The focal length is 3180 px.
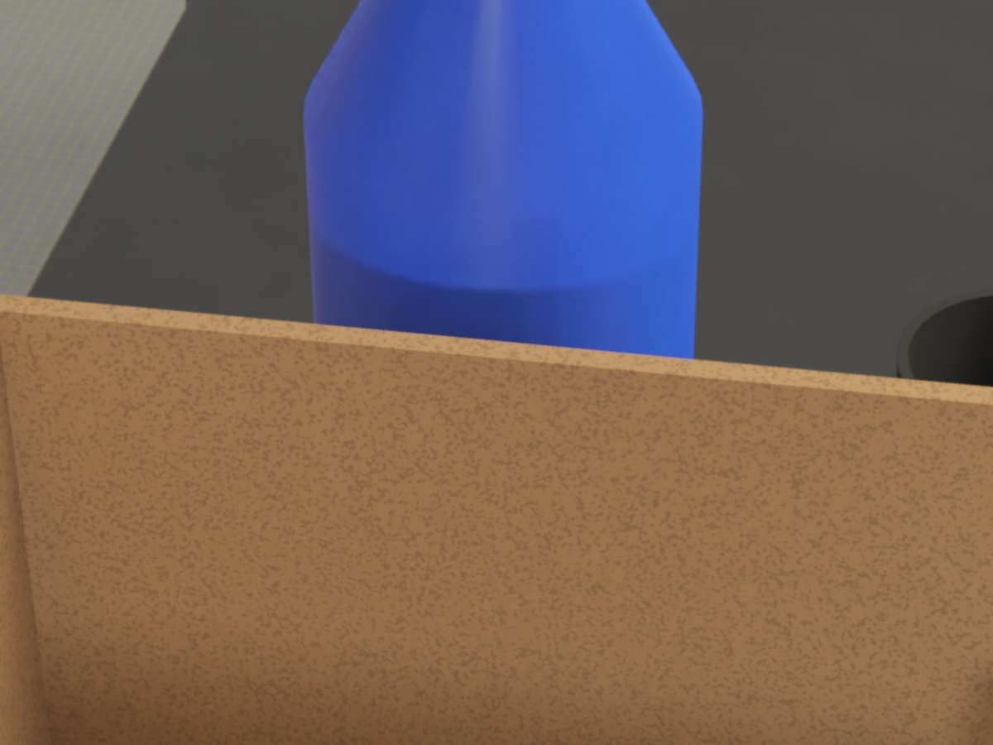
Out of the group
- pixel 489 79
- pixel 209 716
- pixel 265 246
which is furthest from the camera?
pixel 265 246

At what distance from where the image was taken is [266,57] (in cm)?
115.7

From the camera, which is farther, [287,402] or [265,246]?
[265,246]

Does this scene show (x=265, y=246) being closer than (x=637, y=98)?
No

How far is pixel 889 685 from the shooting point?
68.6 cm

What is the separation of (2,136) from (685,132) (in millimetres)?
2216

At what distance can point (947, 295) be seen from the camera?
103.8 cm

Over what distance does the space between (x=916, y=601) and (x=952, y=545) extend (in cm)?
1.7

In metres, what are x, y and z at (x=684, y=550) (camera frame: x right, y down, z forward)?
(0.040, 0.038, 0.672)

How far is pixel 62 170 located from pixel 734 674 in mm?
2167

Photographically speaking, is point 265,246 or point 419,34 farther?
point 265,246

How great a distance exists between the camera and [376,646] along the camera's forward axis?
704 mm

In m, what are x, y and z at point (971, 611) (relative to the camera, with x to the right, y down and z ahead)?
(0.100, 0.050, 0.669)

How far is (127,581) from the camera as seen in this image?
0.70 metres

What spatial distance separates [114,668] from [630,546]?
12.8 centimetres

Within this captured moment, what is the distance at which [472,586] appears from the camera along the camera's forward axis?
688 millimetres

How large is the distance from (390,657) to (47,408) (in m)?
0.10

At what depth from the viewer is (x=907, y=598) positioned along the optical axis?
0.67m

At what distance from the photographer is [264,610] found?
0.70m

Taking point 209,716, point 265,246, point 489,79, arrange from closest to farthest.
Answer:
point 489,79, point 209,716, point 265,246

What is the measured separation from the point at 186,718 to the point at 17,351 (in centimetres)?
10.6

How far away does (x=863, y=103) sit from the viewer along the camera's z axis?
3.709 ft

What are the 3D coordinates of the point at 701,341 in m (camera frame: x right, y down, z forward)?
(0.066, -0.010, 1.019)
